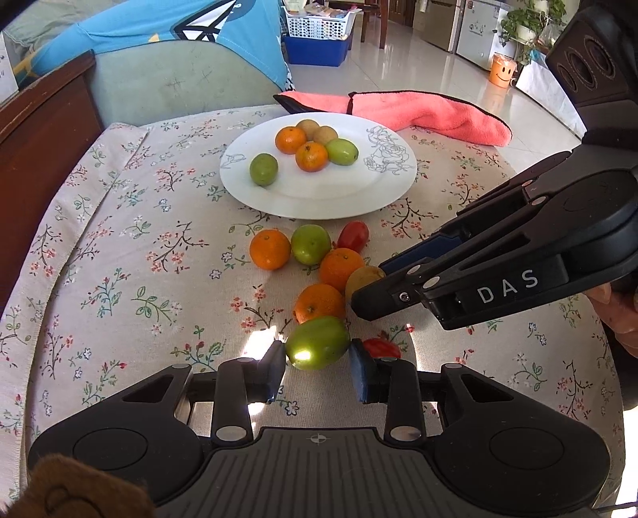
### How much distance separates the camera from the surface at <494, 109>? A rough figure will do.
134 centimetres

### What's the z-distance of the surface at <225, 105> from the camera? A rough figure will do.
40 centimetres

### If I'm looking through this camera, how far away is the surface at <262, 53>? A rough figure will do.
35 centimetres

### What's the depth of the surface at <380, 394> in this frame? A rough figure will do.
10 centimetres

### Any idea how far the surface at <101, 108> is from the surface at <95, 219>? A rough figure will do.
25 centimetres

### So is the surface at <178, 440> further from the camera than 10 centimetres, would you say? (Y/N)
N

